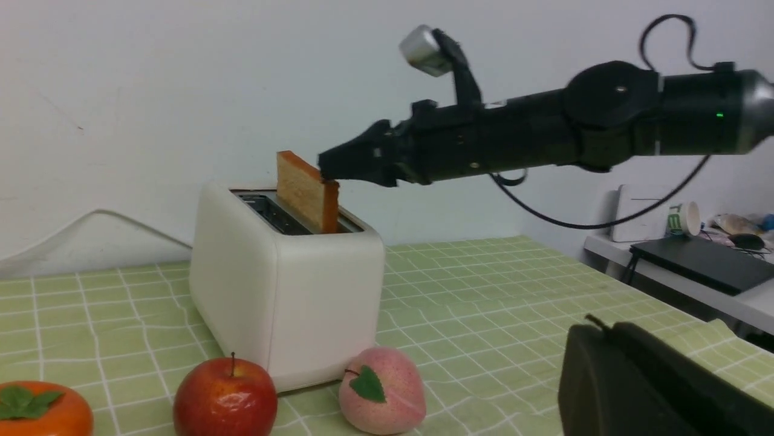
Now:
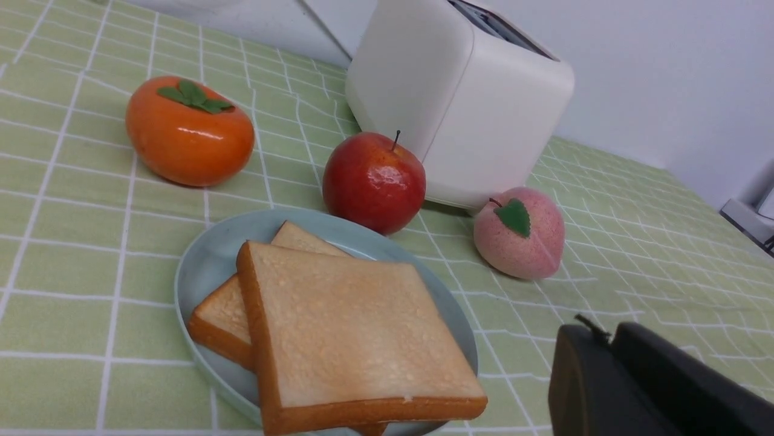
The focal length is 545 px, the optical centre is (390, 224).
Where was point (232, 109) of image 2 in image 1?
[61, 399]
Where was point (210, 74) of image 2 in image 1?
[48, 334]
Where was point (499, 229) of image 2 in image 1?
[359, 402]
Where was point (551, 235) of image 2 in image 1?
[407, 388]
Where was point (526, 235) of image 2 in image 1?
[383, 400]
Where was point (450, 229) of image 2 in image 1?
[321, 407]
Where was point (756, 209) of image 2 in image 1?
[611, 238]
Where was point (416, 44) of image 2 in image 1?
[234, 254]
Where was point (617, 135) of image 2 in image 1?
[467, 224]
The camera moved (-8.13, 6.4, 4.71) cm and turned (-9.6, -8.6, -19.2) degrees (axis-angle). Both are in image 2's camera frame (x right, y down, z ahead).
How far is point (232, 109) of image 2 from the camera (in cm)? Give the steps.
Match in image 1: (61, 399)
Lens distortion: small
Corrected for the turn = (61, 399) rotated by (9.6, 8.6, 19.2) degrees = (148, 202)
Parallax in y = 202 - 109 = 93 px
Pixels from centre = 202 - 224 = -22 px
Depth = (focal length · move down - pixels from centre · move ahead) / parallax = (545 · 6.4 - (-22) · 4.71) / 93 = (3488 - (-103.62)) / 93 = 3591.62 / 93 = 38.6 cm
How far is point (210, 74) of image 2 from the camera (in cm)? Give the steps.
Match in image 1: (48, 334)
Lens distortion: small
Corrected for the turn = (48, 334) rotated by (9.6, 8.6, 19.2) degrees = (152, 142)
Parallax in y = 142 - 74 = 68 px
Pixels from centre = 142 - 224 = -82 px
Depth = (focal length · move down - pixels from centre · move ahead) / parallax = (545 · 6.4 - (-82) · 4.71) / 68 = (3488 - (-386.22)) / 68 = 3874.22 / 68 = 57.0 cm
